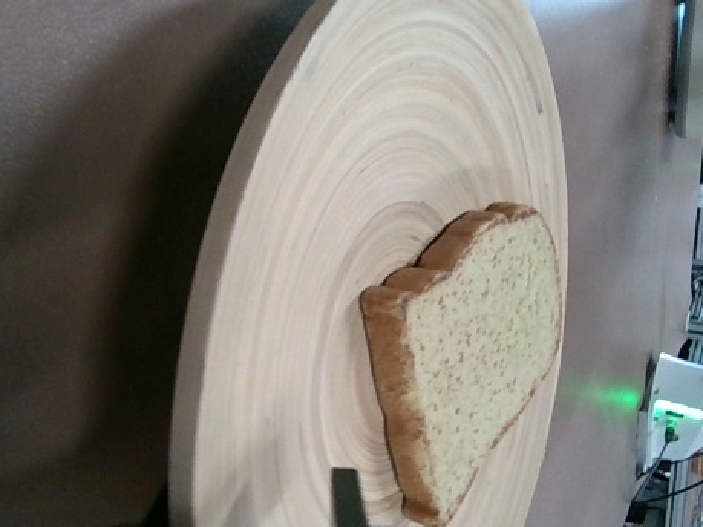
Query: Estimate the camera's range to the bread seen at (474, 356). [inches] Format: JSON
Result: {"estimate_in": 10.7}
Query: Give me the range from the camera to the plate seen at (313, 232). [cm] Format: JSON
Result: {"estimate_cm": 18.5}
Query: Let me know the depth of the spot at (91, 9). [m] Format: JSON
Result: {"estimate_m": 0.144}
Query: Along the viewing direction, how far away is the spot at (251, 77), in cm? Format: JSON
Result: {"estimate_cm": 19.4}
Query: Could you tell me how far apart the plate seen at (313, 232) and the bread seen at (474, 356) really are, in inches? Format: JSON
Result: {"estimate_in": 4.8}
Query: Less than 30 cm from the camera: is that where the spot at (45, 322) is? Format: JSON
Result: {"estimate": true}
